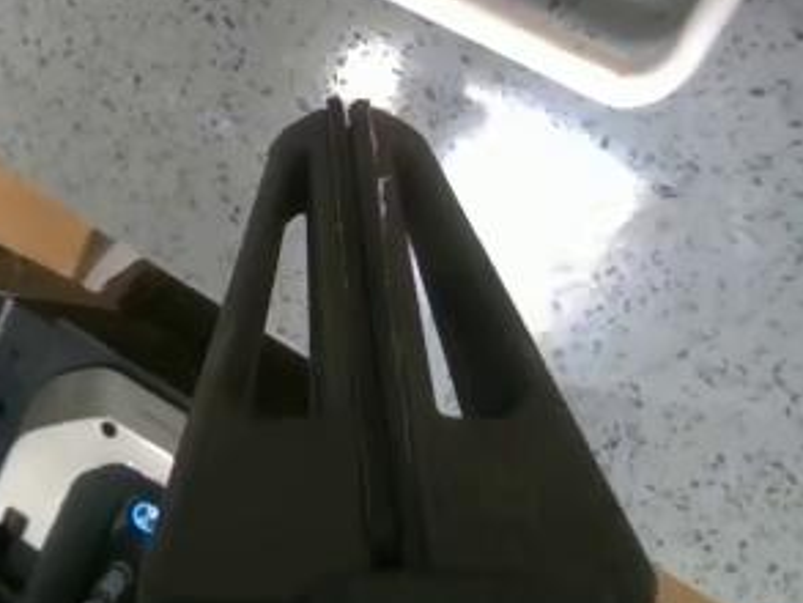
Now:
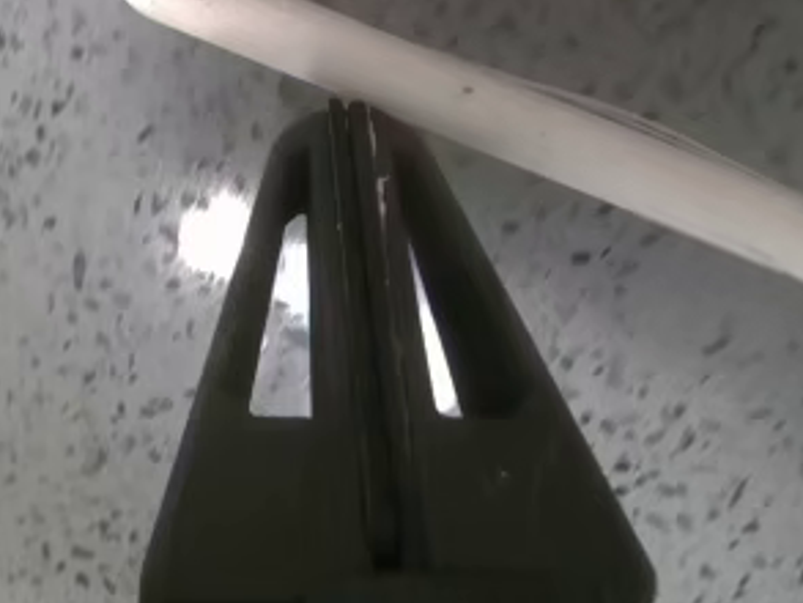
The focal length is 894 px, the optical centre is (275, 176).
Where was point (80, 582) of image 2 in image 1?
[209, 20]
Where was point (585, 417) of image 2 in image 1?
out of view
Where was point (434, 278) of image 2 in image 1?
on the gripper
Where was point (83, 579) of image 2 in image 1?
[211, 18]
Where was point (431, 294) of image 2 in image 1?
on the gripper
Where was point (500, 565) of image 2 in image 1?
on the gripper
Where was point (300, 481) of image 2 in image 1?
on the gripper
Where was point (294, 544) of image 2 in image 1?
on the gripper
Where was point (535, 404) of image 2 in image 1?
on the gripper
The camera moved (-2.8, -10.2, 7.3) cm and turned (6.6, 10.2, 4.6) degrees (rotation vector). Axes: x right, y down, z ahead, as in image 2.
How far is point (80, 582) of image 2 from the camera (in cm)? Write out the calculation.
Same point in image 1: (209, 20)
Lens distortion: small
With the camera's turn undone = (209, 20) rotated by (-6.6, -10.2, -4.6) degrees = (39, 134)
Disparity in y = 134 − 582 = -448 px
Pixels from centre = 134 − 176 = -42 px
Depth = (focal length × move down − pixels from centre × move ahead) / disparity = (894 × (-10.2) − (-42) × 7.3) / (-448) = (-9118.8 − (-306.6)) / (-448) = -8812.2 / (-448) = 19.7 cm
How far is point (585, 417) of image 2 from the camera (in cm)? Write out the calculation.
Same point in image 1: out of view, so can't triangulate
Depth ≈ 16.8 cm
